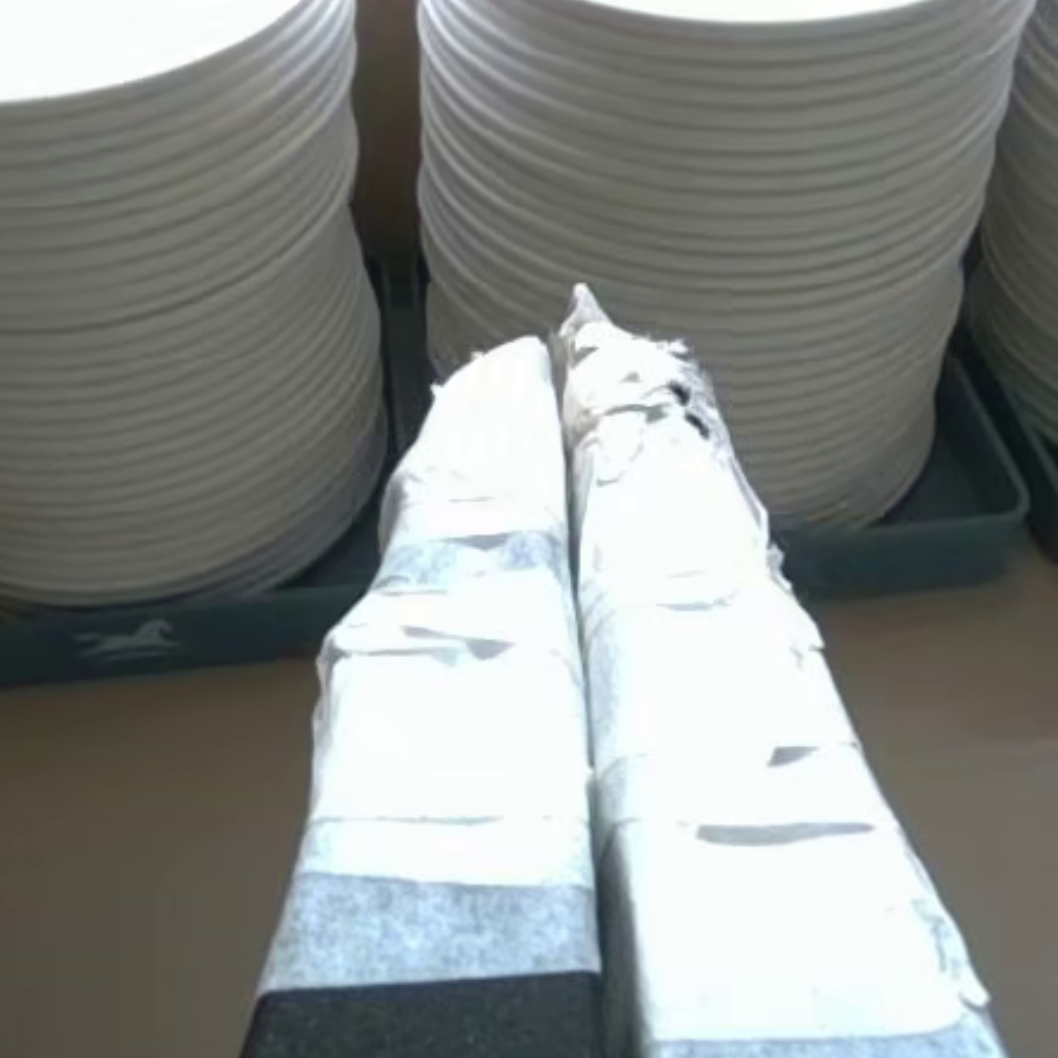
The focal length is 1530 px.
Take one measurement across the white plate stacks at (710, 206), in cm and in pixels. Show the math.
Actual span ≈ 22.3 cm
Opposite edges: (419, 206), (983, 206)
Span in the image = 983 − 419 = 564 px
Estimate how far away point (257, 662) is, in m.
0.67
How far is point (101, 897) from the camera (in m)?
0.63
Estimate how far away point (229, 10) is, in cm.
53.2
